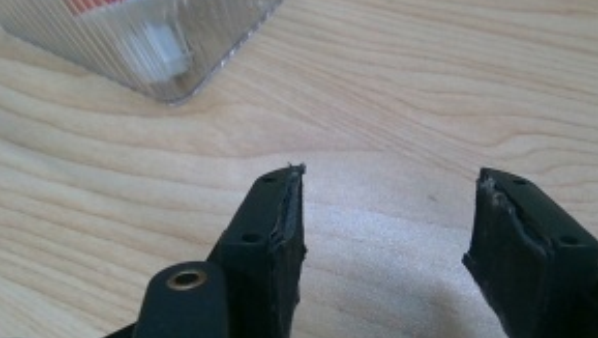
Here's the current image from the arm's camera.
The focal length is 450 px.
The holder at pixel column 112, row 13 is how far from the camera?
(1) 14.3 centimetres
(2) 27.3 centimetres
(1)

how far away is the spot at pixel column 421, row 131 from the camera in this shot
(1) 95.1 centimetres
(2) 27.7 centimetres
(3) 51.3 centimetres
(4) 14.9 centimetres
(4)

In this image, is the spot at pixel column 460, row 23 over 8 centimetres away from the camera?
(1) No
(2) Yes
(2)

hey which is further back, the spot at pixel column 356, row 77 or the spot at pixel column 466, row 187
(1) the spot at pixel column 356, row 77
(2) the spot at pixel column 466, row 187
(1)

How distant is the spot at pixel column 462, row 48 from the holder at pixel column 112, row 13?
(1) 5.9 centimetres
(2) 24.1 centimetres
(3) 2.9 centimetres
(4) 12.0 centimetres
(4)

Estimate depth: the spot at pixel column 462, row 48.
(1) 7.2 centimetres
(2) 16.7 centimetres
(3) 11.0 centimetres
(4) 4.7 centimetres
(2)

Is the spot at pixel column 398, row 38 less than 30 centimetres from the camera?
(1) No
(2) Yes
(2)

